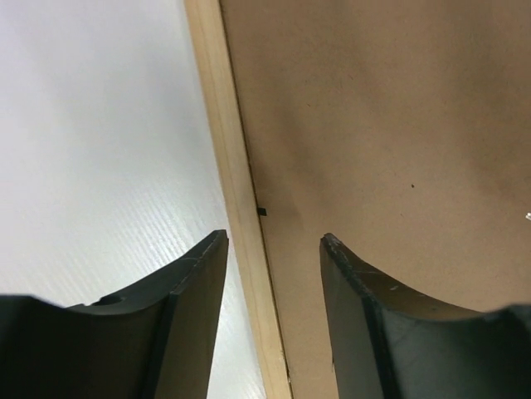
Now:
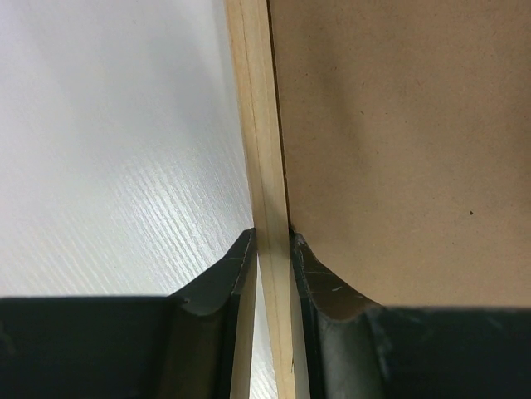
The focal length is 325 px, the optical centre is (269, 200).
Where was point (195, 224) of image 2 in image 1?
[175, 208]
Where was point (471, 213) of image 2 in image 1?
[413, 186]
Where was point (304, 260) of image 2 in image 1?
on the gripper
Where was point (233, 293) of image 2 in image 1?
on the gripper
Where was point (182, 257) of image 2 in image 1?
[164, 239]
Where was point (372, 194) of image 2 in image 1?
[325, 172]
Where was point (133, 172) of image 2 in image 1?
[120, 163]
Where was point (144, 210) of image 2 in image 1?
[130, 197]
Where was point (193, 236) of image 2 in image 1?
[174, 219]
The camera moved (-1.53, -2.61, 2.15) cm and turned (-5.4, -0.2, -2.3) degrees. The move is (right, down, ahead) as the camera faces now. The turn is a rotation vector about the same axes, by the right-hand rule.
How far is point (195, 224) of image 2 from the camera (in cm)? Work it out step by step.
Same point in image 1: (175, 208)
Lens distortion: small
Without the rotation = (175, 208) rotated by (5.4, 0.2, 2.3) degrees = (176, 174)
Parallax in y = 174 - 224 = -50 px
Pixels from centre = 174 - 200 = -26 px
Depth = (focal length * move down - pixels from centre * move ahead) / parallax = (325 * (-2.61) - (-26) * 2.15) / (-50) = (-848.25 - (-55.9)) / (-50) = -792.35 / (-50) = 15.8 cm
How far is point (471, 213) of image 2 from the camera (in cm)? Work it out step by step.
Same point in image 1: (413, 186)
Lens distortion: small
Without the rotation = (413, 186) rotated by (5.4, 0.2, 2.3) degrees = (417, 161)
Parallax in x = 417 - 471 = -54 px
Pixels from centre = 417 - 269 = 148 px
Depth = (focal length * move right - pixels from centre * move ahead) / parallax = (325 * (-1.53) - 148 * 2.15) / (-54) = (-497.25 - 318.2) / (-54) = -815.45 / (-54) = 15.1 cm
